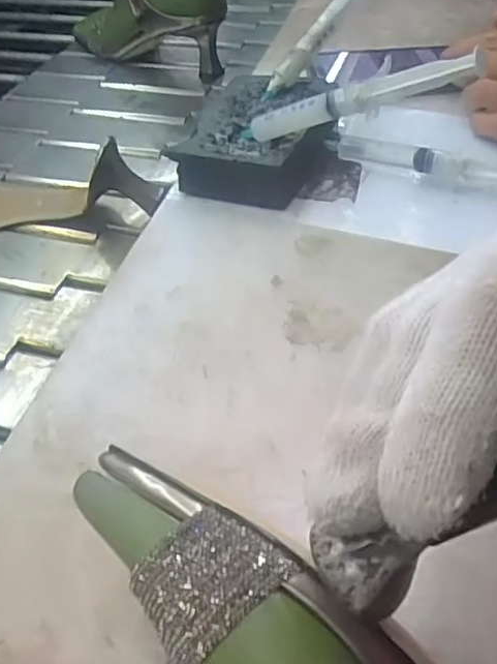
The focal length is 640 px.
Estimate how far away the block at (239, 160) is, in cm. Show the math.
Opposite edges: (163, 150), (324, 150)
Actual span ≈ 11.5 cm
Span in pixels = 324 - 163 = 161 px
Distance = focal length × actual span / span in pixels = 640 × 11.5 / 161 = 45.7 cm
